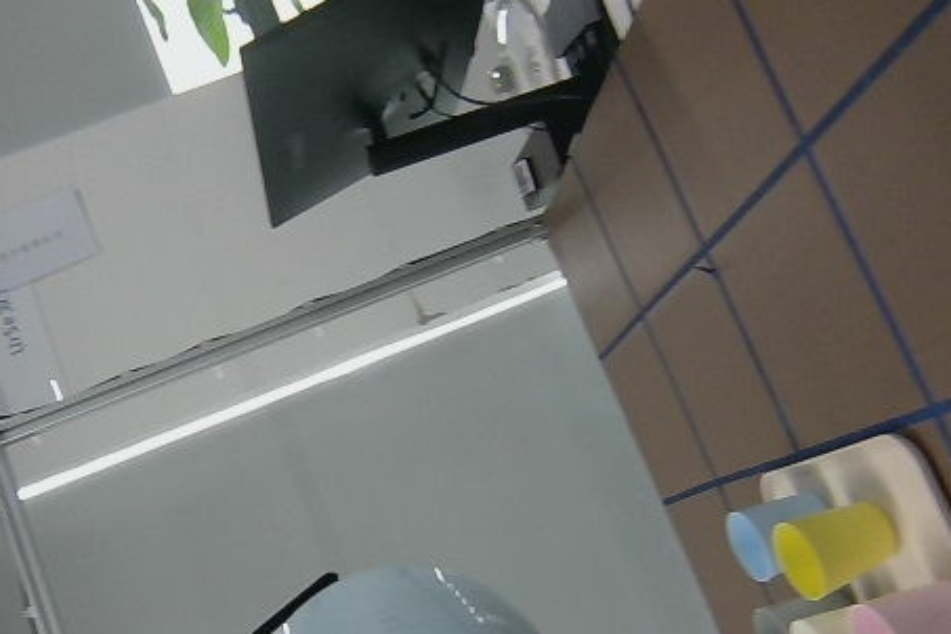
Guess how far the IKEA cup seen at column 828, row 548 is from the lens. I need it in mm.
872

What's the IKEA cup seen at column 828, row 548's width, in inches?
2.5

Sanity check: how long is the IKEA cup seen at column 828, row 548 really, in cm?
10.5

